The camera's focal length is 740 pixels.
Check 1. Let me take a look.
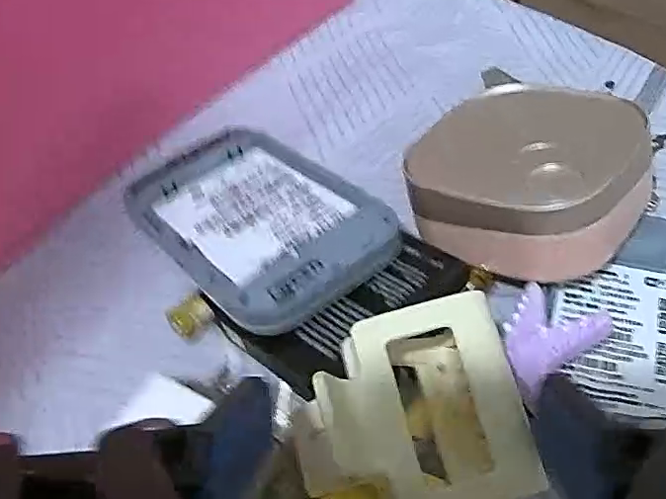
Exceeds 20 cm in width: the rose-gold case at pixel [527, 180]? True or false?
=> False
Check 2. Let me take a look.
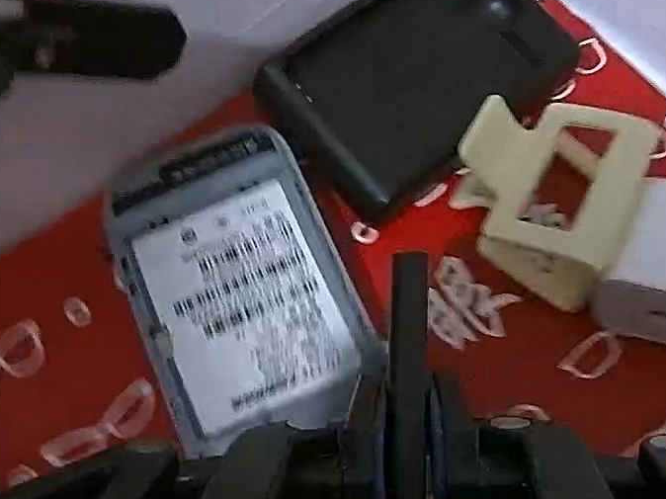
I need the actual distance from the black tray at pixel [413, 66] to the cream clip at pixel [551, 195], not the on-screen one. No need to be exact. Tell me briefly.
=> approx 6 cm
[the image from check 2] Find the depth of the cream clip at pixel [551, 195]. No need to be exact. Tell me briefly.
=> Roughly 21 cm from the viewpoint.
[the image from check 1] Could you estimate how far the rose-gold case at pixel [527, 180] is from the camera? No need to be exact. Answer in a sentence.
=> I'd say 22 cm.
